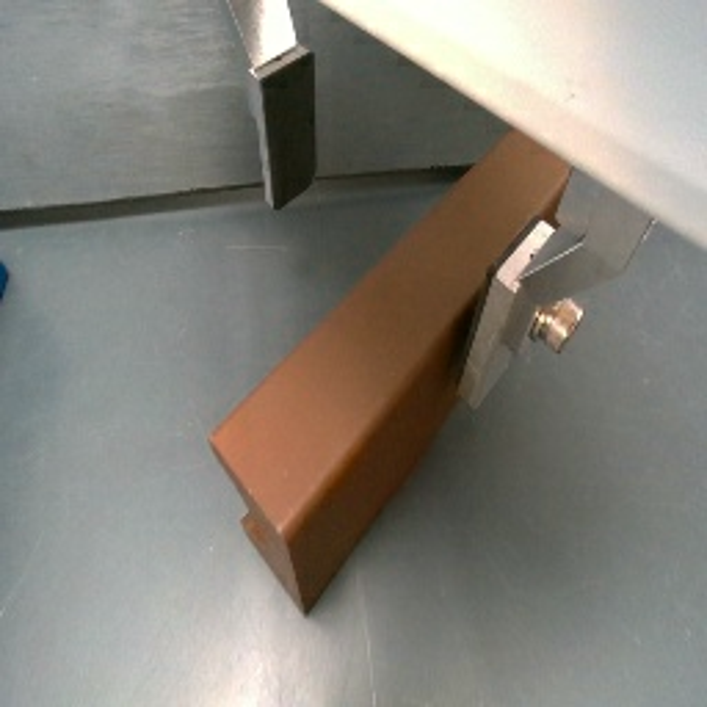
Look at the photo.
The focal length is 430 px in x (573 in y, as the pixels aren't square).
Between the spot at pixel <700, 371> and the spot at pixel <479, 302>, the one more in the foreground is the spot at pixel <479, 302>.
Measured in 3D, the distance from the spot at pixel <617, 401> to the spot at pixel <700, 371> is 3.8 centimetres.
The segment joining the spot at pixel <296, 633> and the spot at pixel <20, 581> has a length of 8.7 centimetres.
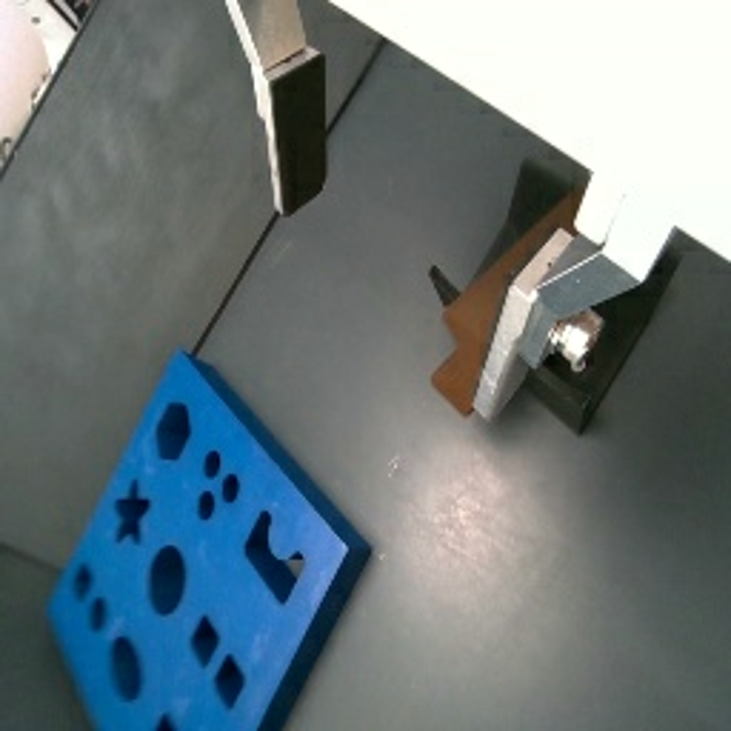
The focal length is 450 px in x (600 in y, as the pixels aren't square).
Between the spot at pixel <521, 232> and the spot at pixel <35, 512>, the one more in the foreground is the spot at pixel <521, 232>.
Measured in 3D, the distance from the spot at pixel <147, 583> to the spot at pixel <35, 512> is 18.1 centimetres.
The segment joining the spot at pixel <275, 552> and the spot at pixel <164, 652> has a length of 12.0 centimetres.
